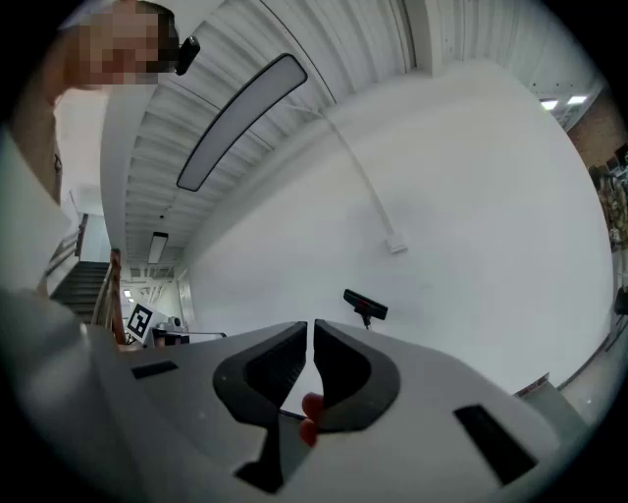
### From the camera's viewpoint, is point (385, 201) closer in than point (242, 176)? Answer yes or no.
Yes

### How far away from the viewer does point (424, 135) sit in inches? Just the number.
26.1

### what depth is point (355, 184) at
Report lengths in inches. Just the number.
34.7

